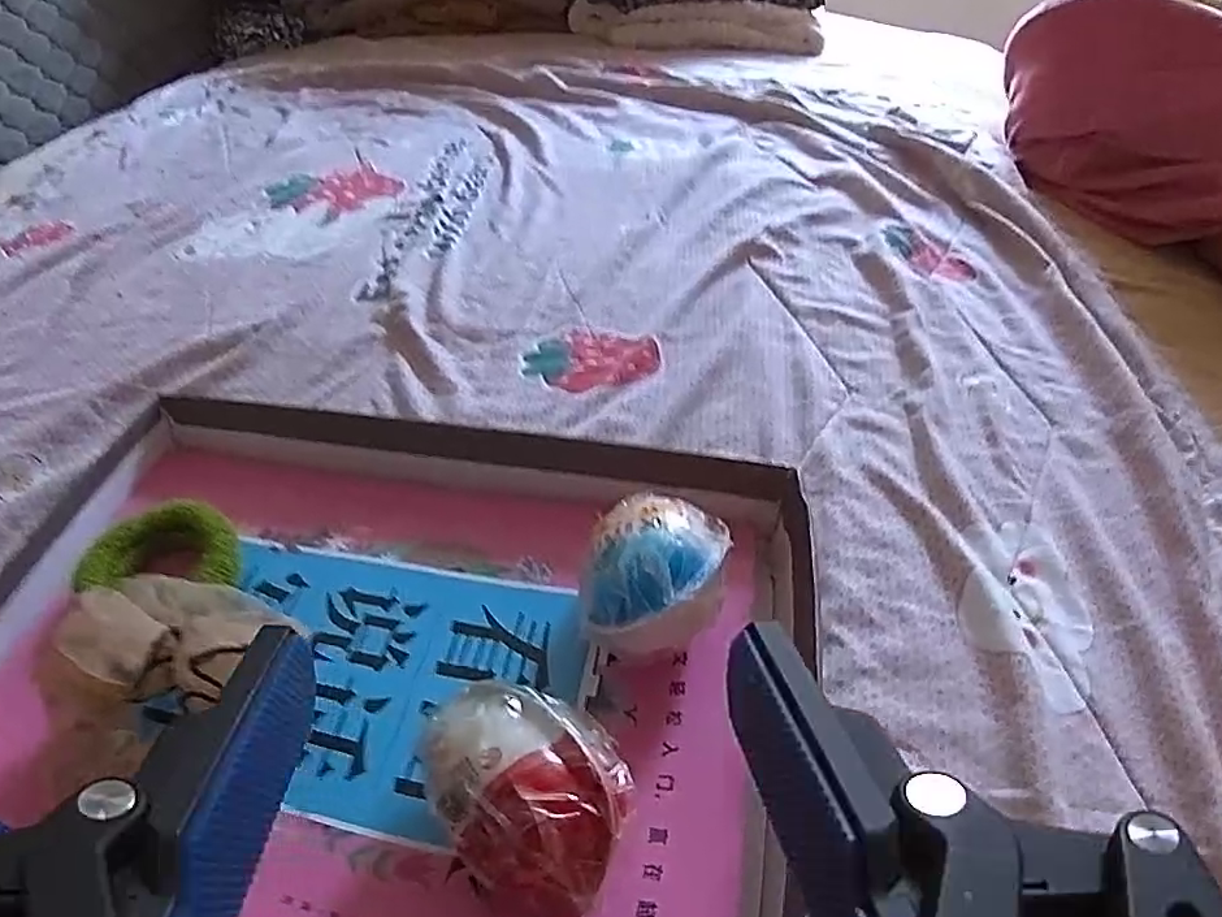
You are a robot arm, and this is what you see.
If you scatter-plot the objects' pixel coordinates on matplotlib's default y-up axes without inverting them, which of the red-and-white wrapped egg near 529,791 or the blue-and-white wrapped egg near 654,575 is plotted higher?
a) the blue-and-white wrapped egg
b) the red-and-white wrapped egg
b) the red-and-white wrapped egg
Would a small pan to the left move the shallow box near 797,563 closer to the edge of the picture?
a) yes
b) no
a) yes
